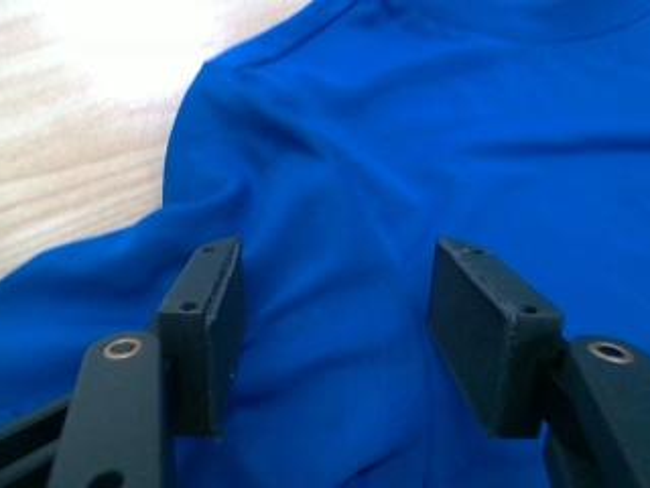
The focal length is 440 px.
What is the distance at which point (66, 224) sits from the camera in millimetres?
118

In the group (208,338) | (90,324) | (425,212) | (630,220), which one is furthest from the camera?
(630,220)

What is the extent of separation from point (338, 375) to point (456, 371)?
0.027 metres

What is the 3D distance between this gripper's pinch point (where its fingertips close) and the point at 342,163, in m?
0.028

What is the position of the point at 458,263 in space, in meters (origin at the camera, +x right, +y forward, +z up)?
(0.025, 0.086, -0.004)

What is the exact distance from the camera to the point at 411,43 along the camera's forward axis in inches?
6.32

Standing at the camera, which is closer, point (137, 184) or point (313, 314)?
point (313, 314)

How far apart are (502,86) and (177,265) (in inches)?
4.91

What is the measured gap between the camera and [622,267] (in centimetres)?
12.6

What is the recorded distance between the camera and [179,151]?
130mm

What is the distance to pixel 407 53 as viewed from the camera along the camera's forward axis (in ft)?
0.513

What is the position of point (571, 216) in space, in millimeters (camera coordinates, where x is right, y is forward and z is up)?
(72, 132, 8)

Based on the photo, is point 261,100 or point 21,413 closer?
point 21,413

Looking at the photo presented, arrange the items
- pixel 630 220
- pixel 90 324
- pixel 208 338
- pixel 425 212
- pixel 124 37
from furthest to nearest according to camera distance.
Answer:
pixel 124 37 → pixel 630 220 → pixel 425 212 → pixel 90 324 → pixel 208 338

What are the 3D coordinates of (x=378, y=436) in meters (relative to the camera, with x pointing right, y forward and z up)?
(0.012, 0.099, -0.043)

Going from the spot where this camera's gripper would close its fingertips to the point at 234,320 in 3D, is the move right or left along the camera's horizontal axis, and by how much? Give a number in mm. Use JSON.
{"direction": "left", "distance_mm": 21}

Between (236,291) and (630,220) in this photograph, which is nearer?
(236,291)

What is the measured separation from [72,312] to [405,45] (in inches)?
5.41

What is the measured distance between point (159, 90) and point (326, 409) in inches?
4.47

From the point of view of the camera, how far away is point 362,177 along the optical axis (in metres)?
0.116

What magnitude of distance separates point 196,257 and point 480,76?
0.122 m

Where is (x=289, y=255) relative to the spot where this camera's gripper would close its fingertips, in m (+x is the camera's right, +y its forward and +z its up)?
(-0.012, -0.012, 0.004)

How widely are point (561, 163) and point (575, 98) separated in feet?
0.100

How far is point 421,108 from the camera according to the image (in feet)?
0.481

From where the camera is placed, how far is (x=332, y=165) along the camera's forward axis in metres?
0.116

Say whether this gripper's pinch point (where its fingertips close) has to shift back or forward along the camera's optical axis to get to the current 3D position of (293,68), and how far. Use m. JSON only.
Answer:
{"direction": "forward", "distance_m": 0.036}

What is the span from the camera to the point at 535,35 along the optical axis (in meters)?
0.169
